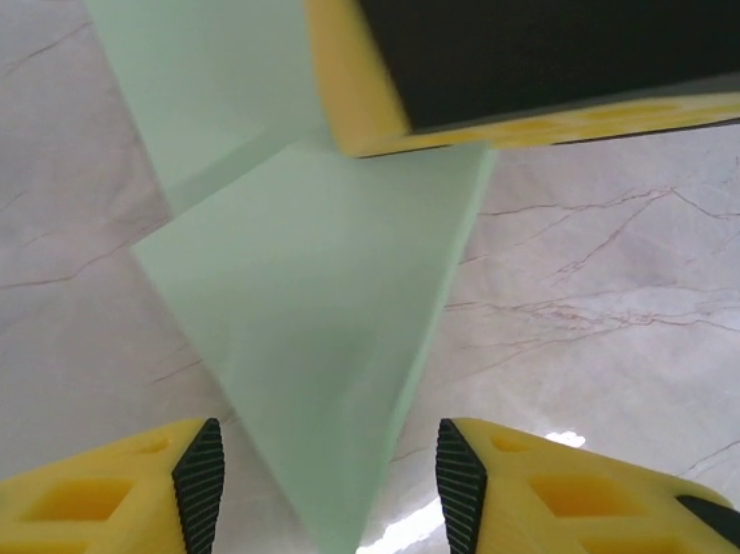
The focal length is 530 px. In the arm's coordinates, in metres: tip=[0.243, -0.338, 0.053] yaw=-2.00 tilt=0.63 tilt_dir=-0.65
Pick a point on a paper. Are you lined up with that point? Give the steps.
Paper: at (303, 266)
Going straight down, the gripper lands at: (305, 414)
Offset right in the image: about -0.001 m
Offset up in the image: about 0.037 m
Image right, in the arm's axes = (cos(yaw), sin(yaw)) = (cos(-2.00), sin(-2.00)) = (-0.416, -0.909)
Image up, in the arm's axes = (-sin(yaw), cos(yaw)) = (0.909, -0.416)
Move = offset right * image right + offset up * image up = -0.001 * (-0.416, -0.909) + 0.037 * (0.909, -0.416) = (0.034, -0.014) m
Target = tip + move = (0.243, -0.338) + (0.034, -0.014) = (0.277, -0.352) m
Length of the move = sqrt(0.034^2 + (-0.014)^2) = 0.037 m
Lined up (within 0.02 m)? 0.037 >= 0.02, so no
